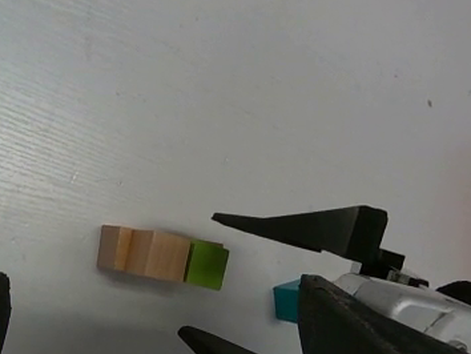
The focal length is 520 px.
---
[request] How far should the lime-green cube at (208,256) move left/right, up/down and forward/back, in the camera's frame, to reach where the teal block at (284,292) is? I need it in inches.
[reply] right 2.4, down 1.2, forward 3.4
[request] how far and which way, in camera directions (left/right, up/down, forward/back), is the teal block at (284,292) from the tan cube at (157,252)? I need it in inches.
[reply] right 3.6, down 1.3, forward 4.0
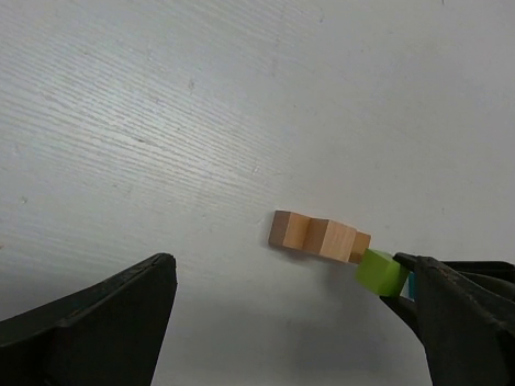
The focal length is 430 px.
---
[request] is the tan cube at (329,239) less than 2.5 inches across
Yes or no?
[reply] yes
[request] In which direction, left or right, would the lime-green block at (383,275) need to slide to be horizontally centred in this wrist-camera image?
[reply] left
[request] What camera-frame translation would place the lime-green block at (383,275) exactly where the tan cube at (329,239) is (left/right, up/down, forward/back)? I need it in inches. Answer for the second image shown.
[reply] left 1.4, up 1.0, forward 0.1
